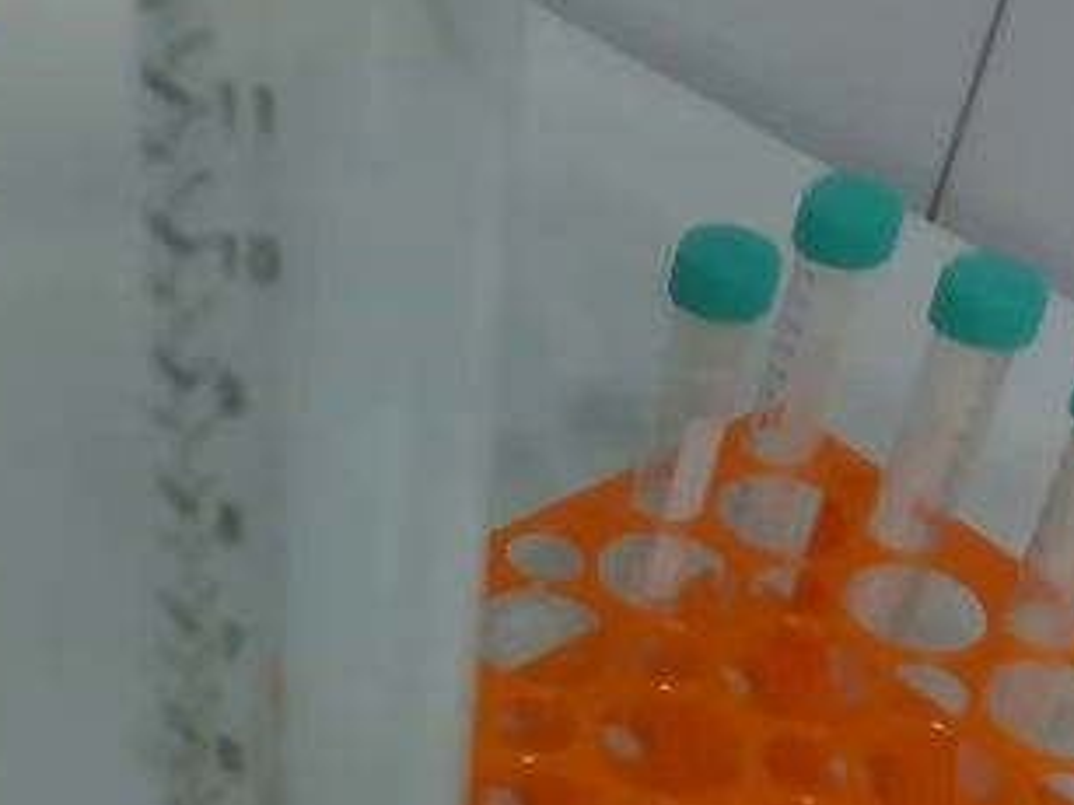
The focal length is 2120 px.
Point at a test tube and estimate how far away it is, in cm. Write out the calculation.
Pixel: (988, 306)
Opposite edges: (907, 549), (1005, 257)
Size in pixels = √((1005 − 907)² + (549 − 257)²) = 308 px
Physical size ≈ 6.8 cm
Depth = focal length × physical size / size in pixels = 2120 × 6.8 / 308 = 46.8 cm
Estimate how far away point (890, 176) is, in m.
0.76
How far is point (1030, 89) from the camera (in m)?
0.70
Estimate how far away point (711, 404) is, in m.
0.46
